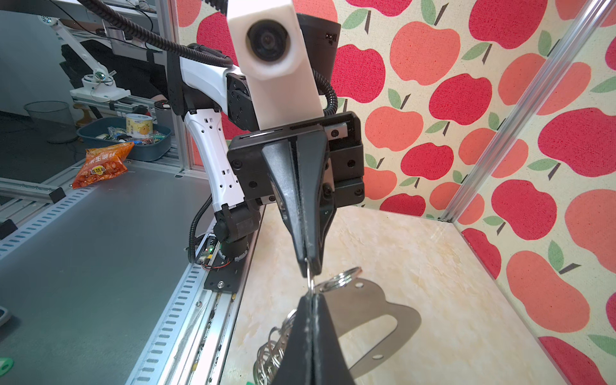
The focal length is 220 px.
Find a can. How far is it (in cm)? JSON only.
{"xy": [140, 123], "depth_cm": 73.9}
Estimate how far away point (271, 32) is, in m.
0.110
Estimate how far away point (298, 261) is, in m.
0.102
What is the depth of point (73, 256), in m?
0.450
